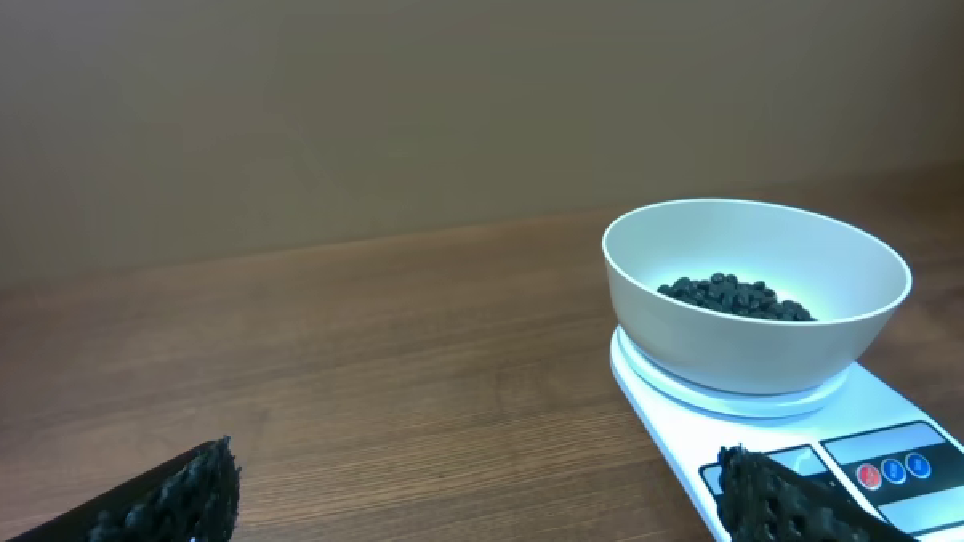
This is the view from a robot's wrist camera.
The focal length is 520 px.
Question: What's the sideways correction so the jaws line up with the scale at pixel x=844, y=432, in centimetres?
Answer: right: 19.7 centimetres

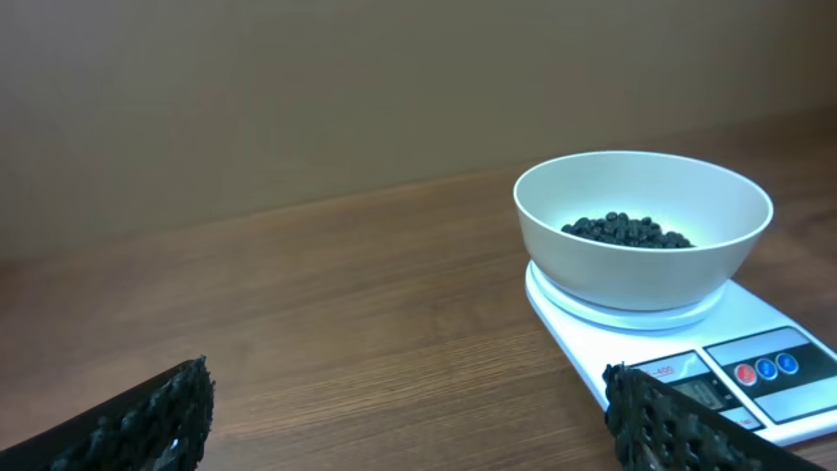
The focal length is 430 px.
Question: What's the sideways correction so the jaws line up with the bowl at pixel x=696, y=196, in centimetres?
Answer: right: 22.3 centimetres

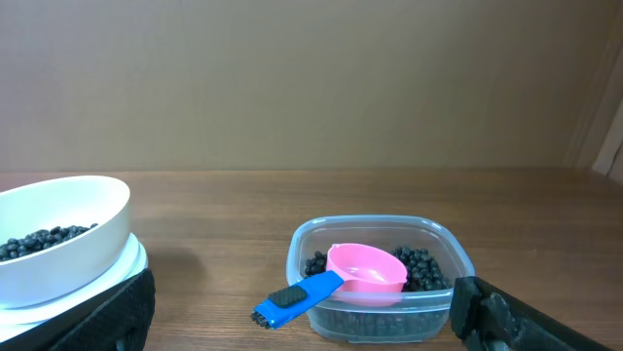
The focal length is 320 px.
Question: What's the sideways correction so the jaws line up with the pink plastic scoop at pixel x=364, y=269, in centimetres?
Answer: right: 5.6 centimetres

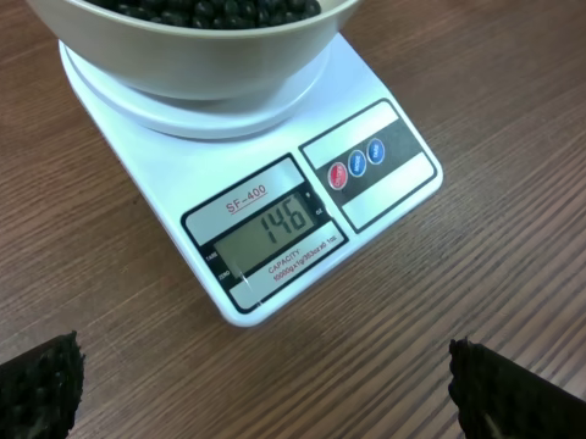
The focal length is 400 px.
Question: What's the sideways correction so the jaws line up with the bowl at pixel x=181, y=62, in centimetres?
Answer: left: 3.2 centimetres

